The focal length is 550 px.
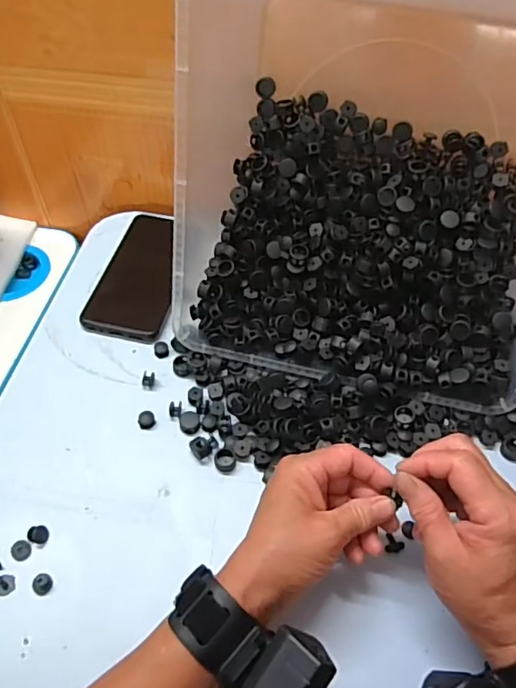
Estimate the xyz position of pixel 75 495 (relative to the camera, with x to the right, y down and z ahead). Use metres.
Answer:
(-0.139, 0.115, 0.415)

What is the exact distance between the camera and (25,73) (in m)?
0.558

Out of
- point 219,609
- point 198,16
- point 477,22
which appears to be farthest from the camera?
point 477,22

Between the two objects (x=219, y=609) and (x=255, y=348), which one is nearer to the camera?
(x=219, y=609)

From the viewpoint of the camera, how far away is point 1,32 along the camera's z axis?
527mm

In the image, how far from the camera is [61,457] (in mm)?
433

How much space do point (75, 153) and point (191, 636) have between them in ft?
1.722

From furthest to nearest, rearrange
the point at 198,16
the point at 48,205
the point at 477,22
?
the point at 48,205, the point at 477,22, the point at 198,16

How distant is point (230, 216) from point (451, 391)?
246 millimetres

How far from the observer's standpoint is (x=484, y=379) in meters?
0.443

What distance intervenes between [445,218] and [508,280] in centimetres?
7.6

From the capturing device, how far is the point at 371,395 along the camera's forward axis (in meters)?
0.448

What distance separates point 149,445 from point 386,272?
24.8 cm

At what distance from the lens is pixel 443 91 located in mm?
475

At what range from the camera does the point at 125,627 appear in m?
0.364

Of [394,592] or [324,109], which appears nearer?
[394,592]

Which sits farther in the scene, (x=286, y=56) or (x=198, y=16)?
(x=286, y=56)

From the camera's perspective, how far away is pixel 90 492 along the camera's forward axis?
0.418 meters

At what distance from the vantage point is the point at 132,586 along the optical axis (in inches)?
14.92

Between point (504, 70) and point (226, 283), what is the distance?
0.293 meters

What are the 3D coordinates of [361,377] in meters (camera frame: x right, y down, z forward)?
(0.088, 0.028, 0.461)

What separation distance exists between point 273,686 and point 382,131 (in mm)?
430

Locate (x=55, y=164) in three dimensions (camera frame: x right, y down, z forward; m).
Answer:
(-0.236, -0.210, 0.636)
